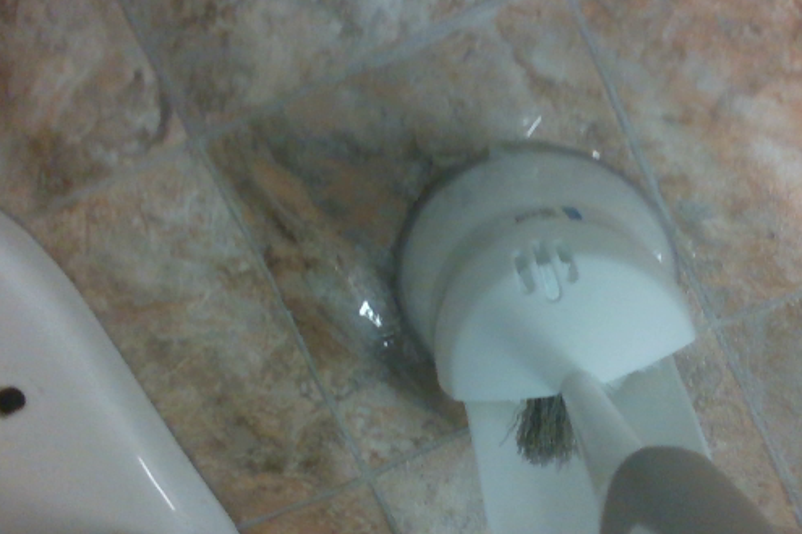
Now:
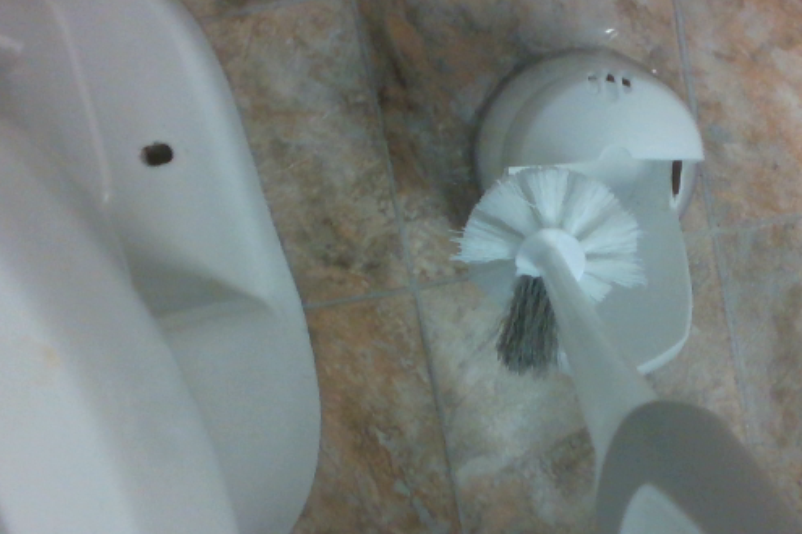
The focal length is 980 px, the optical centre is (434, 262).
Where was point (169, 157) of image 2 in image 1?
[21, 402]
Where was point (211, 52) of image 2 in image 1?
[44, 257]
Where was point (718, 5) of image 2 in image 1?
[655, 58]
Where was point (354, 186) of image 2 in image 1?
[263, 372]
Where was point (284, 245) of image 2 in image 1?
[197, 462]
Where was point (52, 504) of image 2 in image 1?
out of view
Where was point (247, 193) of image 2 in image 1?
[132, 419]
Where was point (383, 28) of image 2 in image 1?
[249, 179]
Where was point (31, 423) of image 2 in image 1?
out of view
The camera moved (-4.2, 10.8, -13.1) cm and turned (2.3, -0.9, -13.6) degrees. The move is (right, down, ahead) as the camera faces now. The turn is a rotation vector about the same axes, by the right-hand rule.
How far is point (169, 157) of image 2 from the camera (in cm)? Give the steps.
Match in image 1: (21, 402)
Lens distortion: small
With the camera's turn undone = (21, 402) rotated by (-2.3, 0.9, 13.6) degrees = (11, 342)
Parallax in y = 342 - 157 = 185 px
Pixels from centre = 342 - 262 = 80 px
Depth = (focal length * move down - pixels from centre * move ahead) / parallax = (980 * 10.8 - 80 * (-13.1)) / 185 = (10584 - (-1048)) / 185 = 11632 / 185 = 62.9 cm
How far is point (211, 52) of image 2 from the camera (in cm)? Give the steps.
Match in image 1: (44, 257)
Lens distortion: small
With the camera's turn undone = (44, 257) rotated by (-2.3, 0.9, 13.6) degrees = (69, 207)
Parallax in y = 207 - 52 = 155 px
Pixels from centre = 207 - 262 = -55 px
Depth = (focal length * move down - pixels from centre * move ahead) / parallax = (980 * 10.8 - (-55) * (-13.1)) / 155 = (10584 - 720.5) / 155 = 9863.5 / 155 = 63.6 cm
